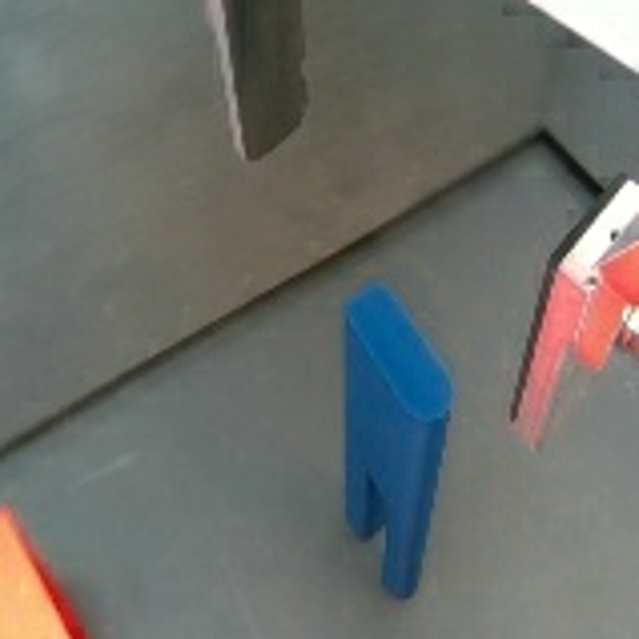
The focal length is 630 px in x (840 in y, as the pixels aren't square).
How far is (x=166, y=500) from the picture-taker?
269 millimetres

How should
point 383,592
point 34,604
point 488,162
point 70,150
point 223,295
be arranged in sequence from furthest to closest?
point 488,162 > point 223,295 > point 70,150 > point 383,592 > point 34,604

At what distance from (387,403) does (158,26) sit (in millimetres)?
181

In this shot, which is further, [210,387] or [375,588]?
[210,387]

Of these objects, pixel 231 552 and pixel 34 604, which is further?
pixel 231 552

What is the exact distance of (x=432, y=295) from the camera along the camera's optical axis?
320 mm

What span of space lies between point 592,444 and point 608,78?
167 millimetres

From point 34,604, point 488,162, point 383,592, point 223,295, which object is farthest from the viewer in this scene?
point 488,162

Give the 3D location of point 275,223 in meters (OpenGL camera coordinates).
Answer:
(-0.021, 0.035, -0.313)

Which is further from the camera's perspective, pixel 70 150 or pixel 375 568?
pixel 70 150

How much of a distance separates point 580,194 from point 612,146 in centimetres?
2.5

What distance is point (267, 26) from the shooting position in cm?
13.9

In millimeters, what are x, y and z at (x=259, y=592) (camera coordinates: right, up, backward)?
(-24, -82, -247)

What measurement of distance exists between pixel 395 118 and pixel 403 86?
13mm

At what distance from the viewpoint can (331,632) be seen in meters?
0.238

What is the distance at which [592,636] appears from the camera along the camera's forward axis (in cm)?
23.3

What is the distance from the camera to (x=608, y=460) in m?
0.270

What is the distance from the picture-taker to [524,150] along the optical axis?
37.2 cm

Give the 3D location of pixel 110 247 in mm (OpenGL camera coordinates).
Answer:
(-92, 24, -285)

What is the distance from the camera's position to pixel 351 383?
0.200 metres

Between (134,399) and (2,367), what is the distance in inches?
2.16

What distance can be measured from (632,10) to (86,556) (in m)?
0.249

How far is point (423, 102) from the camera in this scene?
339 millimetres
